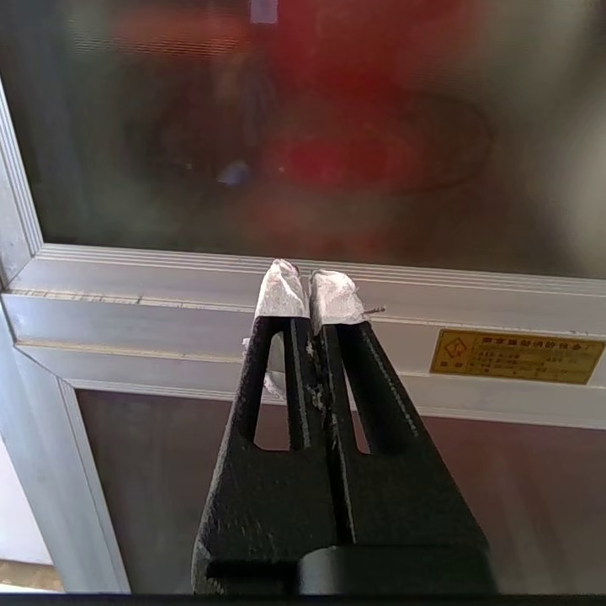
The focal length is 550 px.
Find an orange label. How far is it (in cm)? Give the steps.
Location: (516, 357)
Edges: (434, 350), (599, 362)
Span in pixels = sqrt((599 - 434)^2 + (362 - 350)^2) = 165 px
Actual span: about 9.7 cm
Distance from the camera = focal length * actual span / span in pixels = 550 * 9.7 / 165 = 32.3 cm
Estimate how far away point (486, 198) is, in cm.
29.3
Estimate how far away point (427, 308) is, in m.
0.312
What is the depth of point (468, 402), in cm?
34.4
